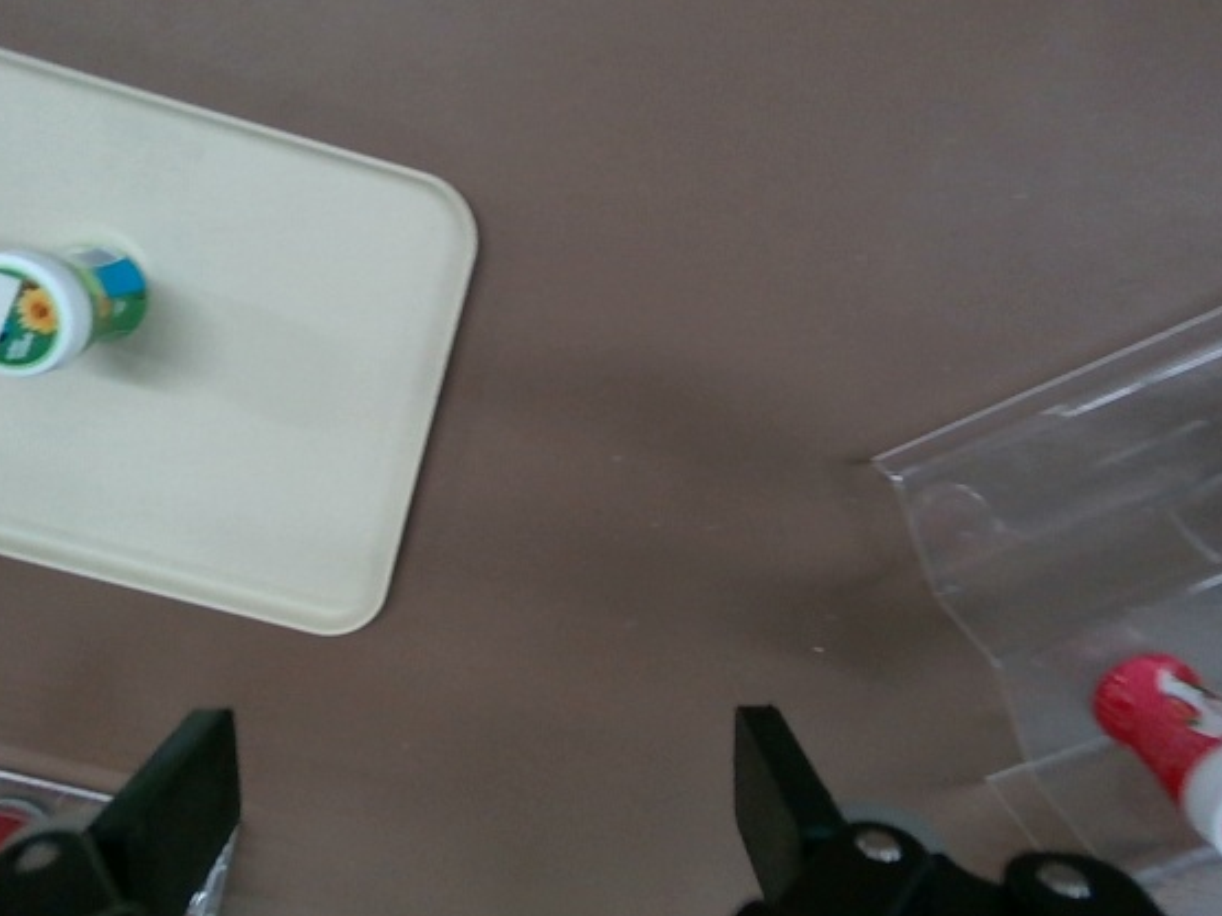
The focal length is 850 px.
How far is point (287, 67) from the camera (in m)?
0.419
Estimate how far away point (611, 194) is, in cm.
43.8
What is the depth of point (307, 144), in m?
0.425
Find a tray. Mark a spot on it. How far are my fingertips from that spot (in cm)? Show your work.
Where the fingertips would meet: at (489, 713), depth ~ 15.5 cm
Tray: at (269, 443), depth ~ 47.2 cm
Forward = object depth - fingertip depth = 47.2 - 15.5 = 31.7 cm
Right of the fingertips ~ -14.2 cm
Down from the fingertips ~ -4.1 cm
Total distance = sqrt(forward**2 + right**2 + down**2) = sqrt(31.7**2 + (-14.2)**2 + (-4.1)**2) = 35.0 cm
